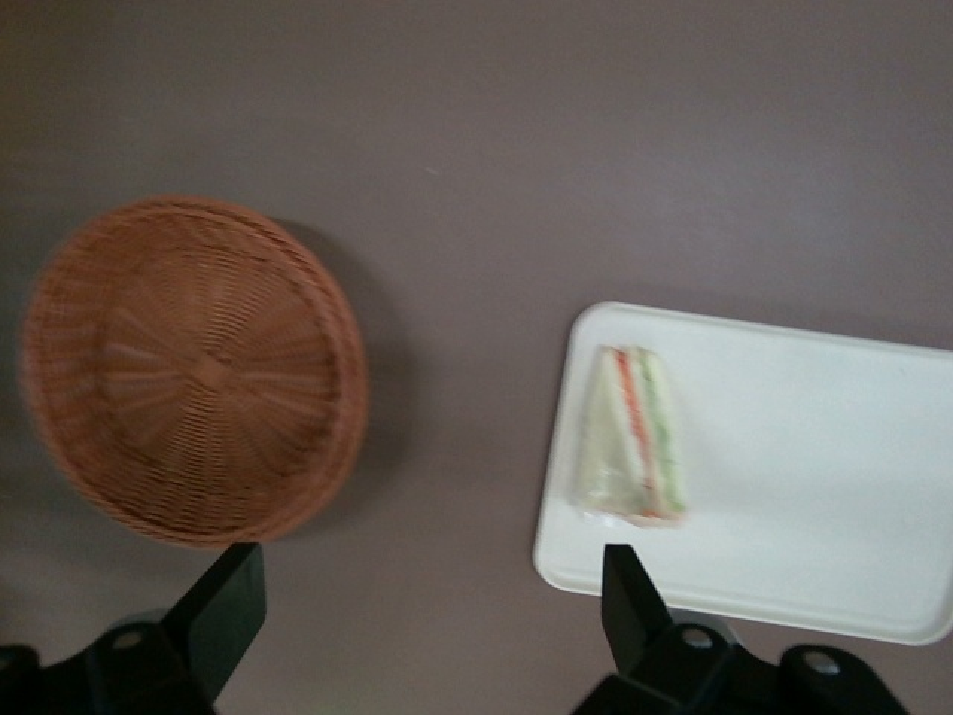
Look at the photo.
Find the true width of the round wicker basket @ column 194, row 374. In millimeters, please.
Approximately 294 millimeters

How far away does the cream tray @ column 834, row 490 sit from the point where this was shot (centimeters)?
Approximately 50.2 centimeters

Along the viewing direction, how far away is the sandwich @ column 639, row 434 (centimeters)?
Approximately 49.7 centimeters

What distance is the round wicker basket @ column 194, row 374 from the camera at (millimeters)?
Approximately 508 millimeters

